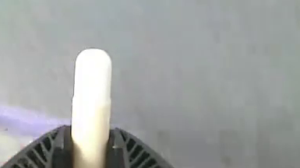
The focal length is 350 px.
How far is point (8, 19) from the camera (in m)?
0.507
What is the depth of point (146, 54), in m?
0.451
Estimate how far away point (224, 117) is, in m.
0.395
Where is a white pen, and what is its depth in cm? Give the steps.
Position in the image: (90, 128)
Endpoints: (73, 157), (105, 158)
Span in the image = √((105 - 73)² + (158 - 157)²) = 32 px
True span ≈ 1.1 cm
Distance from the camera = focal length · true span / span in the image = 350 · 1.1 / 32 = 12.0 cm
